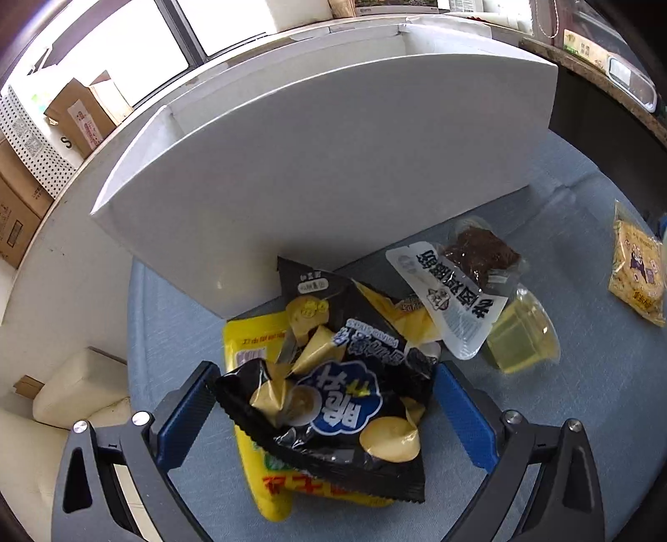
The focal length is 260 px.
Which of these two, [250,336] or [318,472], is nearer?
[318,472]

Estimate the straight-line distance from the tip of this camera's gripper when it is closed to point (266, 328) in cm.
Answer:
4.6

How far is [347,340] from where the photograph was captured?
97mm

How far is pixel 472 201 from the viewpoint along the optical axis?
0.512 ft

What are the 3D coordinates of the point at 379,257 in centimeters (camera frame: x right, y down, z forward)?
(3.3, -2.1, 16.4)

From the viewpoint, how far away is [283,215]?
0.12 m

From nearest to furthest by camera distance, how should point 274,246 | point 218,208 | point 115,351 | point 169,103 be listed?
point 218,208 < point 274,246 < point 169,103 < point 115,351

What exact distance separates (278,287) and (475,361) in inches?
4.95

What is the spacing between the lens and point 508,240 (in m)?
0.15

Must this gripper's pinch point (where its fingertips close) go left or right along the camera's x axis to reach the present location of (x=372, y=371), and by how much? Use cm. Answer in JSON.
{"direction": "right", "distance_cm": 1.9}

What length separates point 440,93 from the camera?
8.1cm

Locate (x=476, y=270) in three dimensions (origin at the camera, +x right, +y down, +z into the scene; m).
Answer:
(0.084, -0.010, 0.129)

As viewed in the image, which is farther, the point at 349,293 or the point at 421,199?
the point at 421,199

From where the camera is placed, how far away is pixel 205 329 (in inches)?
6.85

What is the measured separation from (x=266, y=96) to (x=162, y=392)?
0.20 metres

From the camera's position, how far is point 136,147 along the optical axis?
0.390 feet

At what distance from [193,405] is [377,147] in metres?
0.13

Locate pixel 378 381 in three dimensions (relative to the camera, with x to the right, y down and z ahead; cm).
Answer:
(2.2, 4.1, 10.6)

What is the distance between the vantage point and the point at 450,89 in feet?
0.26

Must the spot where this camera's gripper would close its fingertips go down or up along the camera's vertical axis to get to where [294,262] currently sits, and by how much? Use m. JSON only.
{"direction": "up", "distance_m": 0.048}

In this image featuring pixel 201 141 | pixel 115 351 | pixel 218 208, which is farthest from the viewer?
pixel 115 351

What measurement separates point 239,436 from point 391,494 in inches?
3.16

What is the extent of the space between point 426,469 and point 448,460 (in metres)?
0.01

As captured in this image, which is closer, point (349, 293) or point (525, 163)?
point (349, 293)

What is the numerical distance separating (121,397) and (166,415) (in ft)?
2.25

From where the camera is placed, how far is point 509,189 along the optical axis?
0.521 feet

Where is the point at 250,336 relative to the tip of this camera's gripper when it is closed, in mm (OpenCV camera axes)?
(-48, -5, 21)
